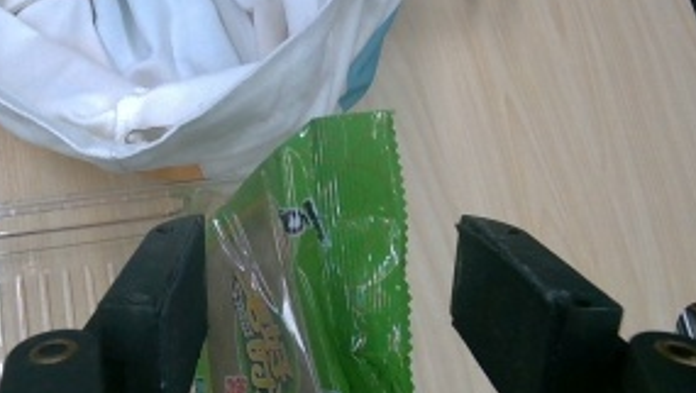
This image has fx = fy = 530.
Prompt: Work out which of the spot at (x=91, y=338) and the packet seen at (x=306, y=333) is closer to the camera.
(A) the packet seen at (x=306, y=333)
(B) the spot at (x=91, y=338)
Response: B

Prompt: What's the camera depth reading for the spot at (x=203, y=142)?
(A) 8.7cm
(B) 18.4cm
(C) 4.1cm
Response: B

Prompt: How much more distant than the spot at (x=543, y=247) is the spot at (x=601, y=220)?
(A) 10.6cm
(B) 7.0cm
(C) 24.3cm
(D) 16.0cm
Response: C

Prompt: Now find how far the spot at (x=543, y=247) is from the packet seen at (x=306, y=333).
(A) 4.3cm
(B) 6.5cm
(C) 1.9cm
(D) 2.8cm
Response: B

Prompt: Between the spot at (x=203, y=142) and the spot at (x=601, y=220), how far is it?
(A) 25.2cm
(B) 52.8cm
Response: A

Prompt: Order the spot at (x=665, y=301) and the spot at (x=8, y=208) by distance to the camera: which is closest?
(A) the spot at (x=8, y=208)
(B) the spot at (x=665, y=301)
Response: A

